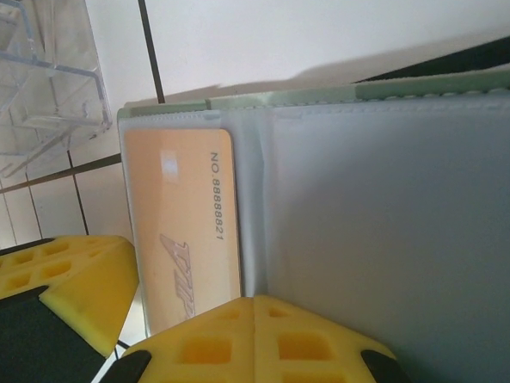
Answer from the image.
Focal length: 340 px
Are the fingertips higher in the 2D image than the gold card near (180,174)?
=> No.
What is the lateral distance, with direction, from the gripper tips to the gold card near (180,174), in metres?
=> Left 0.022 m.
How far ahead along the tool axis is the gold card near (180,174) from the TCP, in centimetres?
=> 2.5 cm.
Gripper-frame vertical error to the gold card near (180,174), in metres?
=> Up 0.031 m.
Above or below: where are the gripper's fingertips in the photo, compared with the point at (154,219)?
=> Below.
